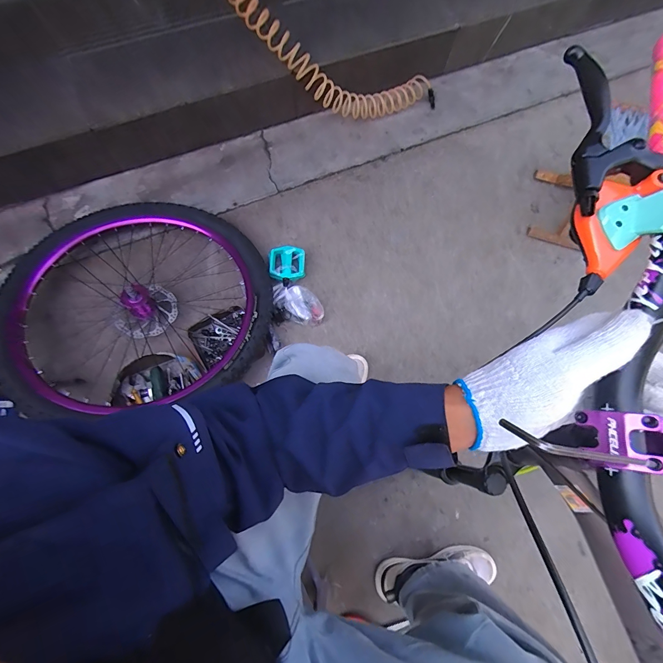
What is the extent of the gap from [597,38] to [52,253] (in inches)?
77.80

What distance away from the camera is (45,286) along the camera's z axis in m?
0.897

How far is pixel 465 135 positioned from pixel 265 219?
2.390ft

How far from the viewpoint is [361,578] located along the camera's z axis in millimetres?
801

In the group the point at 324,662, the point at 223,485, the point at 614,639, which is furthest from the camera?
the point at 614,639

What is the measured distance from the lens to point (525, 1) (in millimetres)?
1126

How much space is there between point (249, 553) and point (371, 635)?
8.00 inches

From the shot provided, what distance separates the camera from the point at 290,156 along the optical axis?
44.82 inches

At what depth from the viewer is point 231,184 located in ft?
3.592

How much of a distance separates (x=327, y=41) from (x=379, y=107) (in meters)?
0.244

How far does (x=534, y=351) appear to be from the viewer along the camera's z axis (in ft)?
0.840

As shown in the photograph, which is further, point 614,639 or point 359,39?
point 359,39

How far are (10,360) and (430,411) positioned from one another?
0.986 meters

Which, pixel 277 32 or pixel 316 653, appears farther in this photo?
pixel 277 32

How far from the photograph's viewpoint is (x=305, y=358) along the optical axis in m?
0.466

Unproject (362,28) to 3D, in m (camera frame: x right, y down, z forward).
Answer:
(0.092, -0.906, 1.043)

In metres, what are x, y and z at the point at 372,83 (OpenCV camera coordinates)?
(0.133, -0.794, 1.115)

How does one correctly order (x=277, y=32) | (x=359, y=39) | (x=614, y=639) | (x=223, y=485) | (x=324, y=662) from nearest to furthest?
(x=223, y=485) < (x=324, y=662) < (x=614, y=639) < (x=277, y=32) < (x=359, y=39)

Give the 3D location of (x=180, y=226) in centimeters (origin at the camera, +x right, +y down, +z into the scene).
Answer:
(-43.5, -30.2, 100.4)

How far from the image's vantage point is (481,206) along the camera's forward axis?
1079 mm

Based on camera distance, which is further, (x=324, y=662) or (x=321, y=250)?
(x=321, y=250)

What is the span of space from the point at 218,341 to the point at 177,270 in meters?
0.236

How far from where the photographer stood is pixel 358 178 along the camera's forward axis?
109.6 cm
